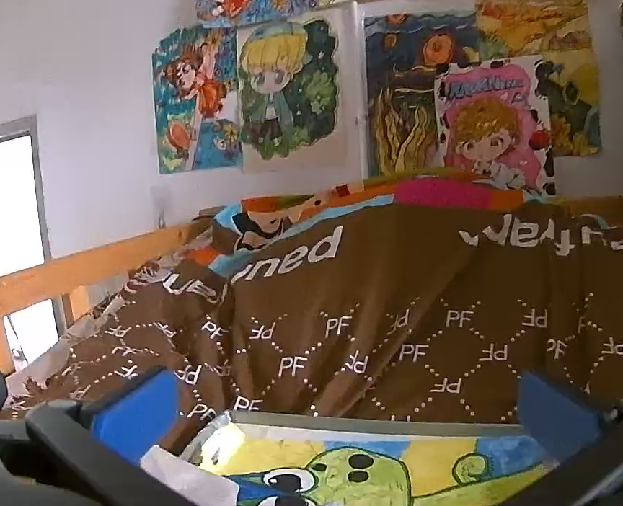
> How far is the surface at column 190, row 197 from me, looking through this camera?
Roughly 1.352m.
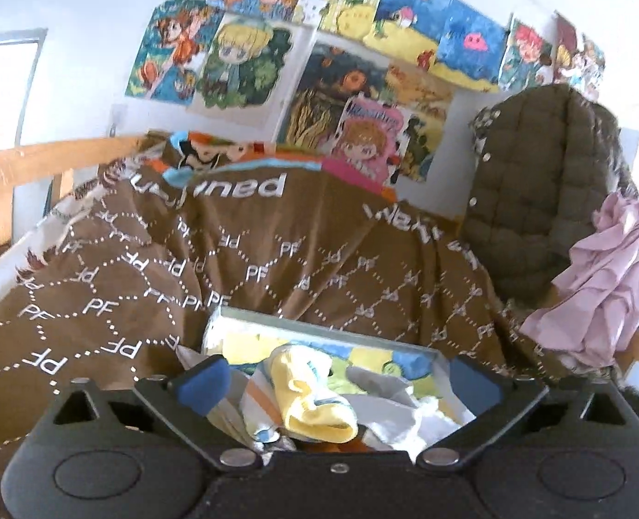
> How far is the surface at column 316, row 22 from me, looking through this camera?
Roughly 0.931m.
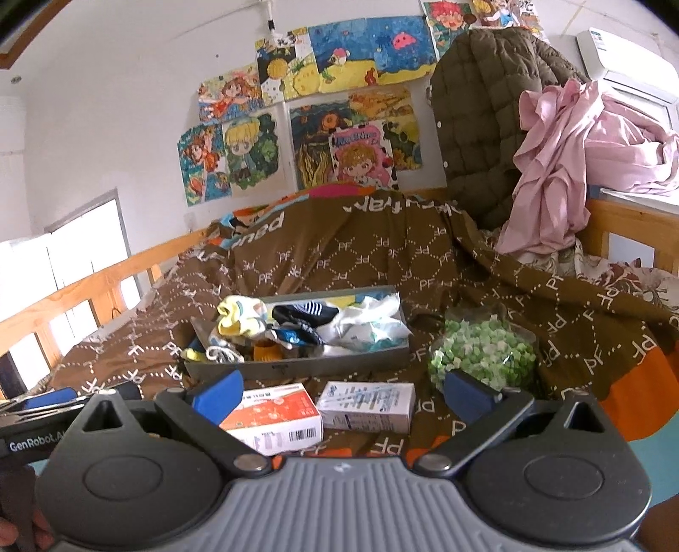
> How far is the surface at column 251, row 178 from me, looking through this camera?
Roughly 1.272m.
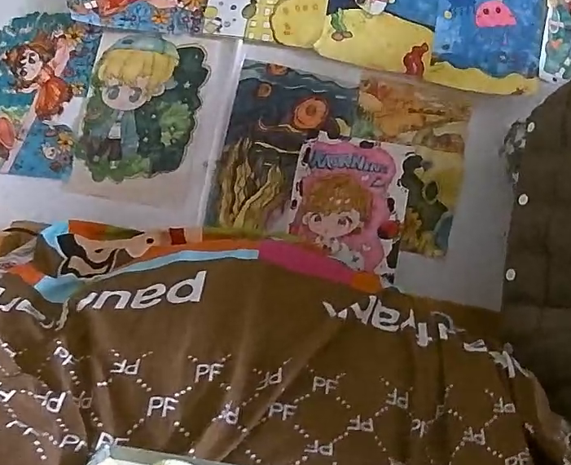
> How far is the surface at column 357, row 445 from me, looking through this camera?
Roughly 0.679m.
